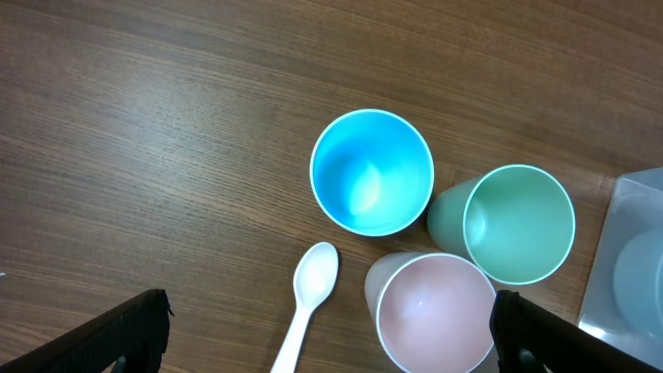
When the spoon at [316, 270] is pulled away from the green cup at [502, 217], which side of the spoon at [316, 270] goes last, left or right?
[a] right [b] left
a
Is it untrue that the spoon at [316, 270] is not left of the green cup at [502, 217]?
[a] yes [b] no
a
